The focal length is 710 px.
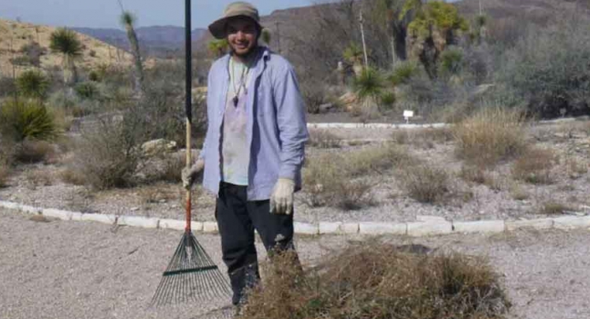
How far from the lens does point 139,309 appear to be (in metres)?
4.71

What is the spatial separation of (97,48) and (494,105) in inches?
1857

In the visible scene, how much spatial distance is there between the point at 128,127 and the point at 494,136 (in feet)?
15.8

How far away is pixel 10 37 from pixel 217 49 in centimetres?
3612

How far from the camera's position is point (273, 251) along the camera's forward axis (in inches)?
141

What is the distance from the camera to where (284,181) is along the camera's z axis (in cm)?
353

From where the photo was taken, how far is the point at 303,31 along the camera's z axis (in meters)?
34.7

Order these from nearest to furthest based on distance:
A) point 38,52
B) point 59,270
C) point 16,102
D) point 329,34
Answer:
point 59,270, point 16,102, point 329,34, point 38,52

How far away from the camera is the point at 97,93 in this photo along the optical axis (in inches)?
876

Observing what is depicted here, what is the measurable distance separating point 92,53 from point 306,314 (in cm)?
5254

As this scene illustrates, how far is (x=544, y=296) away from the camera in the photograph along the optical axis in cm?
465

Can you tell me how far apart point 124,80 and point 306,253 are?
21378 millimetres

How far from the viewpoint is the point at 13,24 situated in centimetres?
5855

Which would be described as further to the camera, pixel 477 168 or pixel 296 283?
pixel 477 168

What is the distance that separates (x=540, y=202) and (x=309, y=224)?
8.00 ft

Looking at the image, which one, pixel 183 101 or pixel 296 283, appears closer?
pixel 296 283

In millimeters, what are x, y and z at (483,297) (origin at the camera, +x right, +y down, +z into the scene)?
(1017, 744, 3865)

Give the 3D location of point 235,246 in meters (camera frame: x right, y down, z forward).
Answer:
(-0.33, 0.48, 3.99)

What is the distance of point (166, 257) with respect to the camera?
5.93 metres

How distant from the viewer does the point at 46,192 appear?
346 inches

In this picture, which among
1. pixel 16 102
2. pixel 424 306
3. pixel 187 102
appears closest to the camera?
pixel 424 306

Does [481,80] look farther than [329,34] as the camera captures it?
No

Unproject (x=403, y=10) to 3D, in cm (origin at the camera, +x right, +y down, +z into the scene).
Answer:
(364, -498, 2391)
